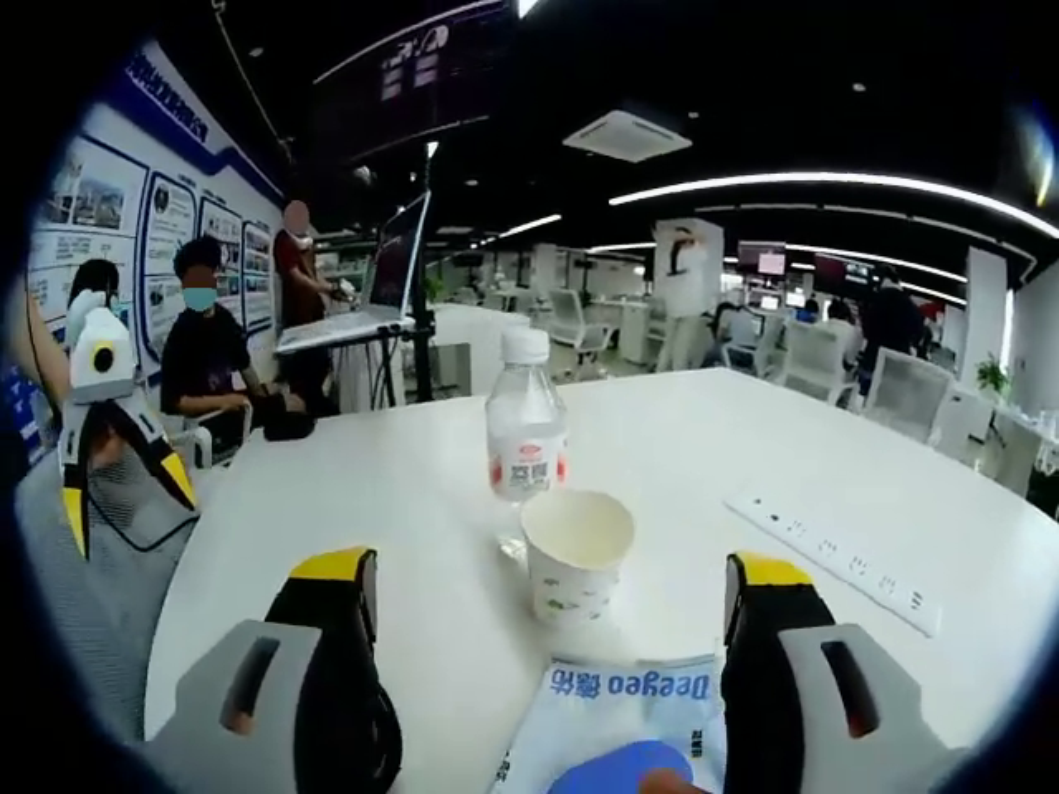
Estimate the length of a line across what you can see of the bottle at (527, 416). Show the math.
True size ≈ 5.3 cm
Opposite edges: (487, 416), (565, 416)
Apparent size = 565 - 487 = 78 px
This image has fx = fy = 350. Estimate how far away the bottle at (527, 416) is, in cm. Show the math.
Depth = focal length * true size / apparent size = 350 * 5.3 / 78 = 23.8 cm
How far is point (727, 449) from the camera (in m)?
0.457
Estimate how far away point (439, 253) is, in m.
5.053
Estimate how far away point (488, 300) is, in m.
5.376
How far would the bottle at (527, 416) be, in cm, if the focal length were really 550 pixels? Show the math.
Depth = focal length * true size / apparent size = 550 * 5.3 / 78 = 37.4 cm
